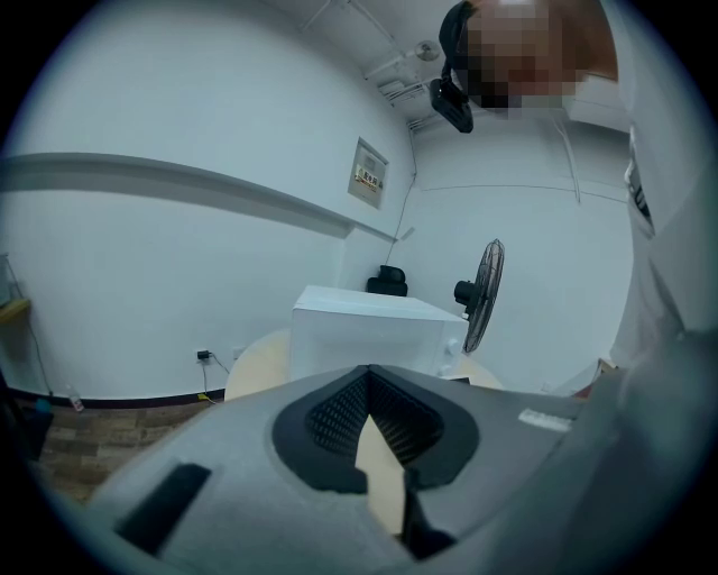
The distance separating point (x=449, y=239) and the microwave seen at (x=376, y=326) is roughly 159.0 cm.
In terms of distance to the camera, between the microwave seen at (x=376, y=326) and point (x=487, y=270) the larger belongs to point (x=487, y=270).
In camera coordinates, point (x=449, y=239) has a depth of 158.1 cm.
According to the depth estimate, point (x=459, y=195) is 148.9 cm from the camera.
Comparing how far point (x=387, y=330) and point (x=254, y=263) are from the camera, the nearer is point (x=387, y=330).
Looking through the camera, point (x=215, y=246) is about 80.3 cm away.
